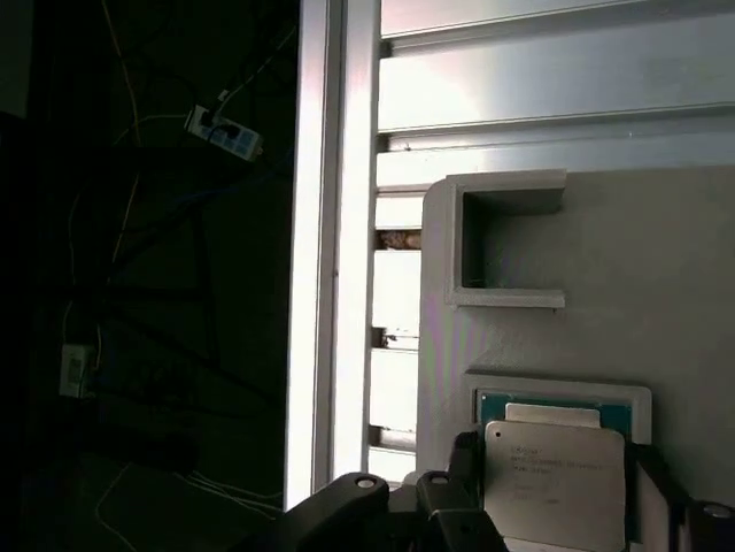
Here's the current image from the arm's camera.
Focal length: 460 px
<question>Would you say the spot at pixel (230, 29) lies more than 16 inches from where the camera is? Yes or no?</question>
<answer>Yes</answer>
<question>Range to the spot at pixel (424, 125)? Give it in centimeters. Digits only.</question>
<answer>14.2</answer>
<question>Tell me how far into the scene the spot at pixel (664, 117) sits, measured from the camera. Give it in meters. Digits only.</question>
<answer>0.121</answer>
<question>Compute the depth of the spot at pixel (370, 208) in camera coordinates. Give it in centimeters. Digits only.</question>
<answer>15.3</answer>
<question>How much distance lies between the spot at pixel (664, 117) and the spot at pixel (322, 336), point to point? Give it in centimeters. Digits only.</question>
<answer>12.2</answer>
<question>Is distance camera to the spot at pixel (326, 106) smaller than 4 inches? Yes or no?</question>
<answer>No</answer>
